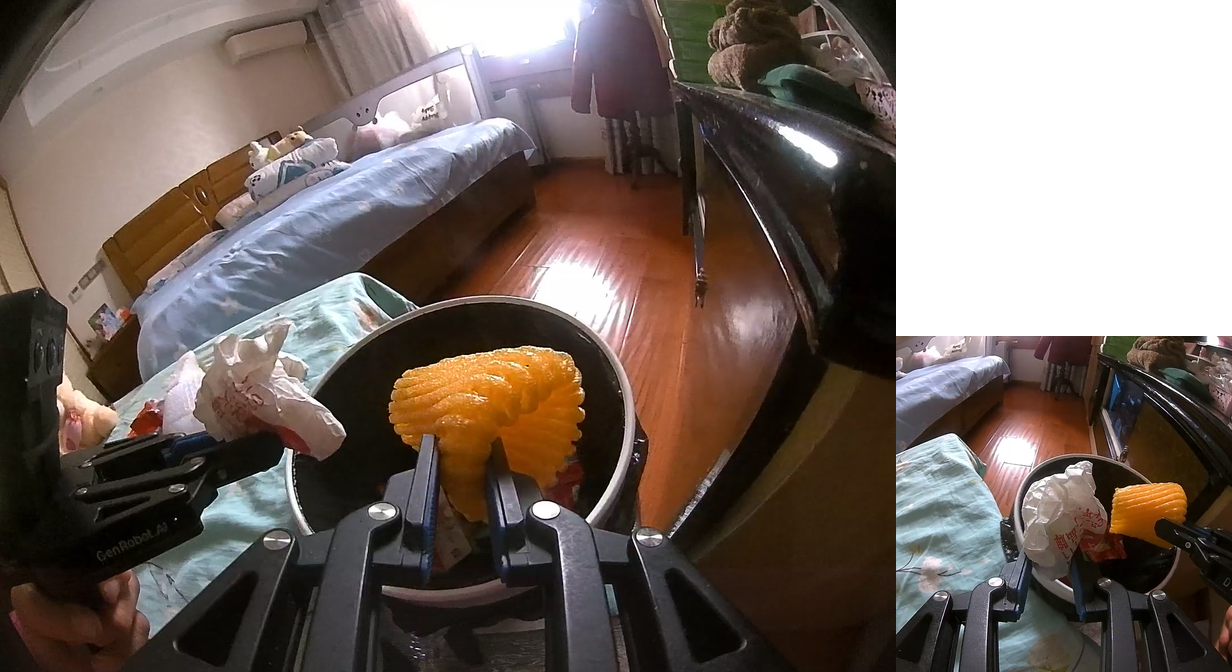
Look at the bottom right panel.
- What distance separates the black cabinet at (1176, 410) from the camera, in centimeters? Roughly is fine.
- Approximately 27 cm
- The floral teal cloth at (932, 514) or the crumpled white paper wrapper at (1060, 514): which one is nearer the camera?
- The crumpled white paper wrapper
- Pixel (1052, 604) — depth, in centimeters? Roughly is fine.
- Approximately 16 cm
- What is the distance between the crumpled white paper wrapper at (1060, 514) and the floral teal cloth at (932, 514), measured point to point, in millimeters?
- Approximately 190 mm
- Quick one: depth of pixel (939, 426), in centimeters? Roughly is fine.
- Approximately 70 cm
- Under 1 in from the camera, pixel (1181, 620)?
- Nope
